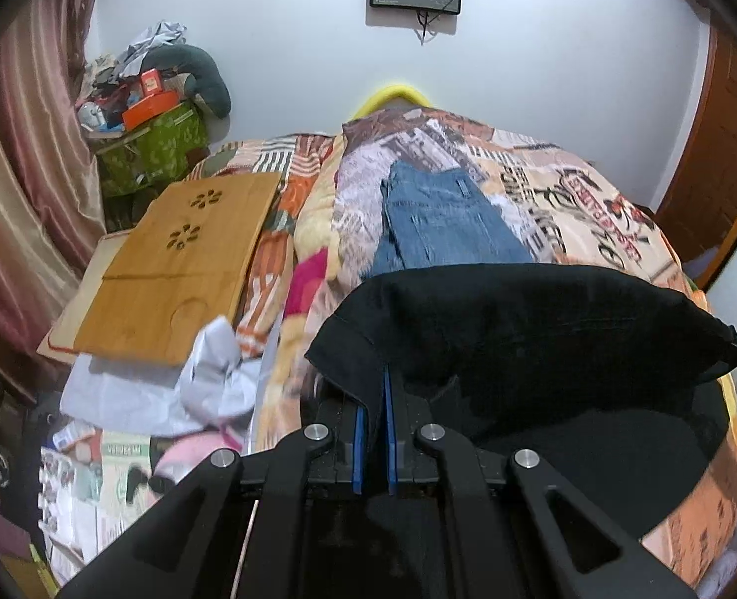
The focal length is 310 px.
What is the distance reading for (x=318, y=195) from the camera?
0.596 meters

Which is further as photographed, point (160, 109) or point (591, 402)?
point (160, 109)

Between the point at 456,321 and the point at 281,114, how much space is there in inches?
61.38

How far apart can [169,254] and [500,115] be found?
161.7 cm

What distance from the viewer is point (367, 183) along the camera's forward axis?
1.833ft

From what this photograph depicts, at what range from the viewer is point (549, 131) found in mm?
1323

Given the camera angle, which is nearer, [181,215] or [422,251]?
[422,251]

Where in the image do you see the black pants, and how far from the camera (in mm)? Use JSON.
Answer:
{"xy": [523, 324], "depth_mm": 144}

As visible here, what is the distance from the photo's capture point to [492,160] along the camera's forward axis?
59.7cm

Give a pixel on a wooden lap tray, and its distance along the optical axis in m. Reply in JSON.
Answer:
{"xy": [186, 254], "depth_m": 0.472}

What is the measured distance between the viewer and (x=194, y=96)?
1.020 metres

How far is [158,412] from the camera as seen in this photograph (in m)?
0.370

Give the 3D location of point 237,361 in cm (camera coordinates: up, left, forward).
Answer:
(-8.5, 18.0, 38.6)

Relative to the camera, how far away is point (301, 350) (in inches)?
10.72

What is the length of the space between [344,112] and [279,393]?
1.465m

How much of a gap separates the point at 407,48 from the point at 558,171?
101.3 centimetres

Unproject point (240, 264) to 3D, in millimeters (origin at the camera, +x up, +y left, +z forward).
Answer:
(56, 207, 462)

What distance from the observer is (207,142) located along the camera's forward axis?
1.304m

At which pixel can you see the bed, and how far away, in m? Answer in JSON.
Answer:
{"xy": [622, 215], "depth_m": 0.490}
